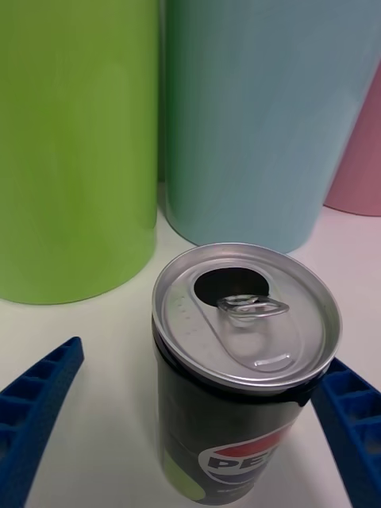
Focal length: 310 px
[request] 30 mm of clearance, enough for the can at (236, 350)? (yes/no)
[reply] No
